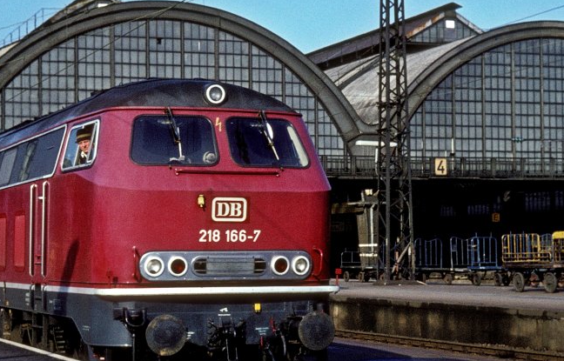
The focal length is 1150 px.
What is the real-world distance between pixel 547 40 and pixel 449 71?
25.6 ft

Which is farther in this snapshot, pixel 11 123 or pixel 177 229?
pixel 11 123

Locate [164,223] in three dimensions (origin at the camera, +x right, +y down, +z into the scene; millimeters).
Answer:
(-1339, 497, 13082)

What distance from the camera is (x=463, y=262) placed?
235ft

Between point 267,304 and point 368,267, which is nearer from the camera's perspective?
point 267,304

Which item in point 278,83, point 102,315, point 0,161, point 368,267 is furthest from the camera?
point 278,83

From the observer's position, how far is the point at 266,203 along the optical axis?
13.6m

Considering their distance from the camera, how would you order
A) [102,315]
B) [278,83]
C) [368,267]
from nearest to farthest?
[102,315] → [368,267] → [278,83]

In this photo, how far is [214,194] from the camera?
44.0 ft

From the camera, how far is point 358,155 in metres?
77.0

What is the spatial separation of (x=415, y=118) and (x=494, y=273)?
2449 cm

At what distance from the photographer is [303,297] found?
13.4 metres

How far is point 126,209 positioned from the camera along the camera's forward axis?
13044 millimetres

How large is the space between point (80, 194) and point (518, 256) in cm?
3581

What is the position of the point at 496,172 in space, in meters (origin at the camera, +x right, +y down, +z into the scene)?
(13.66, -0.50, 73.11)

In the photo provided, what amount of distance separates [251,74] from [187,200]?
63566 mm

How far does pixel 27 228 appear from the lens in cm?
1595

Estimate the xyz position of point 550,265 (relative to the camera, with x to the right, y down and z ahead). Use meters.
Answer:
(10.44, 3.32, 44.53)

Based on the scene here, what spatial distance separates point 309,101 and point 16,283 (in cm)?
6161

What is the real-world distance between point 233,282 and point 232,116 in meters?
2.16

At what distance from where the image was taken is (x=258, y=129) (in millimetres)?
14113

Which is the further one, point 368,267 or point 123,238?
point 368,267

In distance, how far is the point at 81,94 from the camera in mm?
71868
